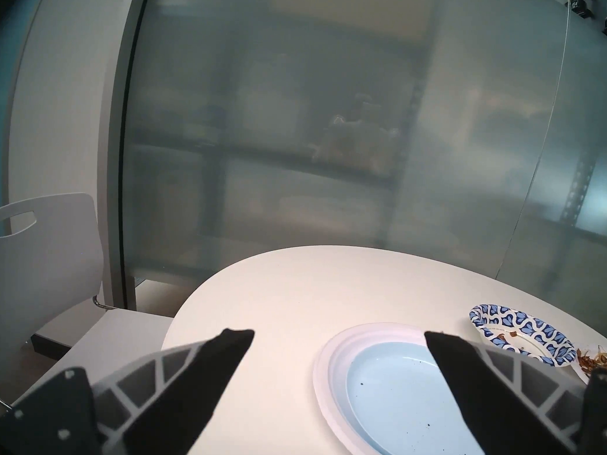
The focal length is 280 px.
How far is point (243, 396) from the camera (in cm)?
27.2
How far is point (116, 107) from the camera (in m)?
0.719
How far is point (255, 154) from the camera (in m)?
0.845
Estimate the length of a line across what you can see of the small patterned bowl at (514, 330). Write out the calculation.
Actual size ≈ 18.1 cm
Opposite edges: (469, 315), (576, 352)
Size in the image = √((576 - 469)² + (352 - 315)²) = 113 px
